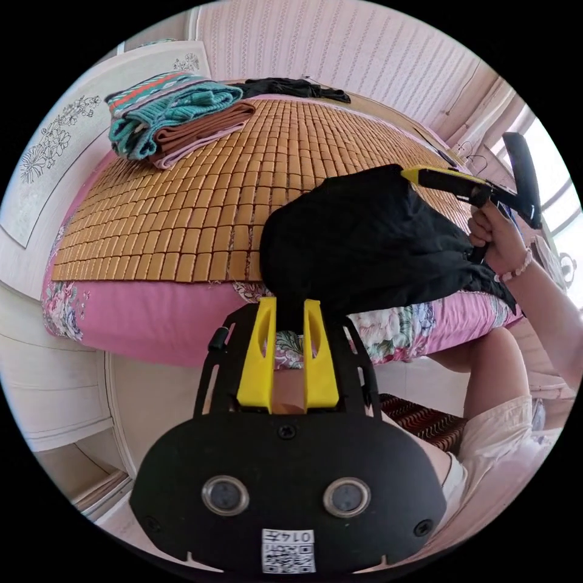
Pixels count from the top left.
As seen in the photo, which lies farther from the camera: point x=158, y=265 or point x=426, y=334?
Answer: Point x=426, y=334 is deeper.
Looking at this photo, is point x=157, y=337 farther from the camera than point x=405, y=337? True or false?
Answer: False.
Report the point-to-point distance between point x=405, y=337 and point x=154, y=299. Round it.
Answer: Best guess: 41 cm.
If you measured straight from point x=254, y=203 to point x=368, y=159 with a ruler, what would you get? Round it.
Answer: They're about 39 cm apart.
